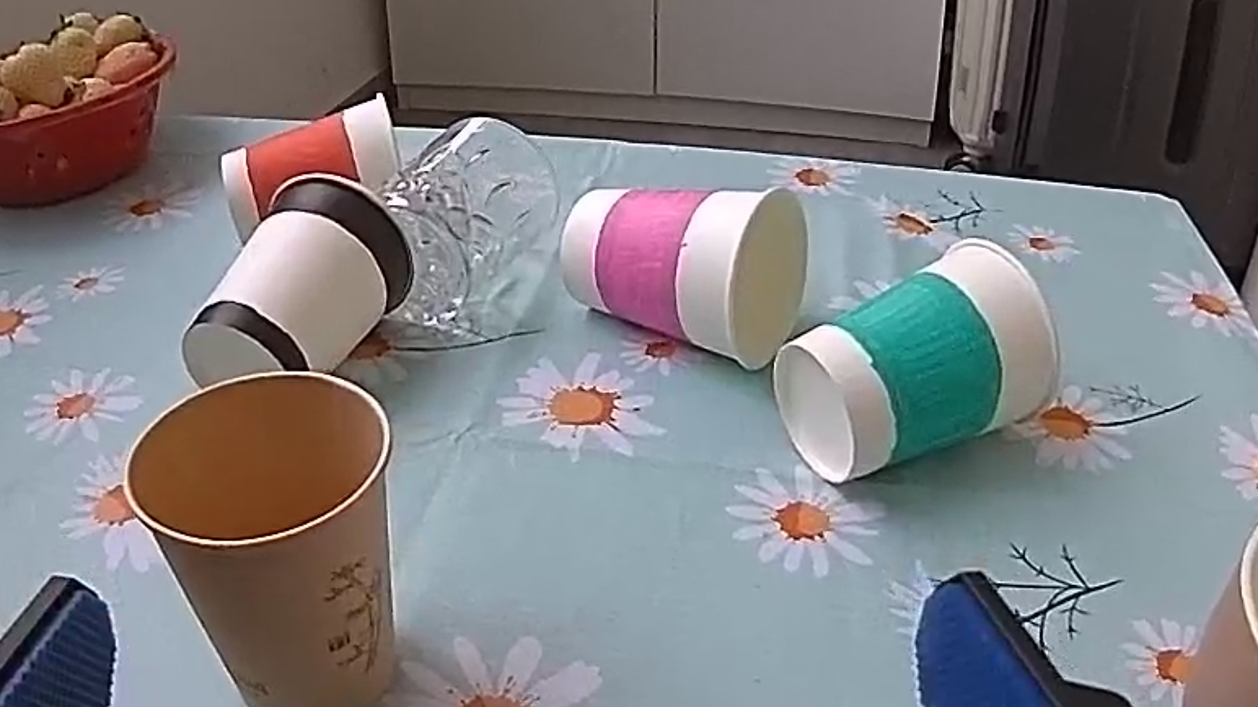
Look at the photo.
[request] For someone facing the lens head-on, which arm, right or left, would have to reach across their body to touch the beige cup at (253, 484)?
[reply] Left.
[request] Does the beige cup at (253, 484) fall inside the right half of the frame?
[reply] No.
